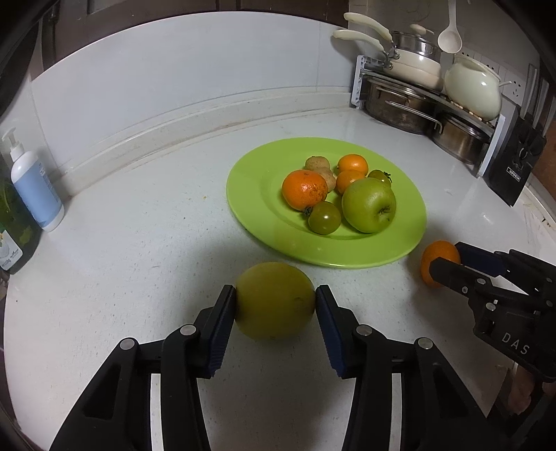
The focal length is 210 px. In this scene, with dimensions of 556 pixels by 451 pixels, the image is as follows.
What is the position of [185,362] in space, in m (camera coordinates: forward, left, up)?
(0.057, 0.030, -0.042)

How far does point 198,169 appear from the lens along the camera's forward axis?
268 mm

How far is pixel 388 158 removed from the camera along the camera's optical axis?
0.304 m

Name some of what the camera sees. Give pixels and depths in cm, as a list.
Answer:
- worktop [138,243]: 18.5 cm
- green plate [263,222]: 17.9 cm
- yellow fruit [274,300]: 10.0 cm

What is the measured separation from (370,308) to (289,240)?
0.271 ft

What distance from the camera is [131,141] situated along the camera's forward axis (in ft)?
0.913

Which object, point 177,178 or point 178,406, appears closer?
point 178,406

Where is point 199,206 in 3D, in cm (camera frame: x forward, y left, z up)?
(21.7, 8.2, 3.0)

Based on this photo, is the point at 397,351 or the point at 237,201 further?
the point at 237,201

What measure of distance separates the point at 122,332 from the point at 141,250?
83 millimetres

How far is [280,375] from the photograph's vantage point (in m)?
0.115

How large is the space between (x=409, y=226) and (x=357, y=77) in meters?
0.486

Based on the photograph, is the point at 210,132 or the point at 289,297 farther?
the point at 210,132

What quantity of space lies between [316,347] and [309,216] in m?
0.104

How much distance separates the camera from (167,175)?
10.34 inches

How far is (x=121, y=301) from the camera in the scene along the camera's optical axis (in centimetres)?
14.2

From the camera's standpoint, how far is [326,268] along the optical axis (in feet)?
0.550

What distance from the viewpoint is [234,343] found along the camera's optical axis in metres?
0.129
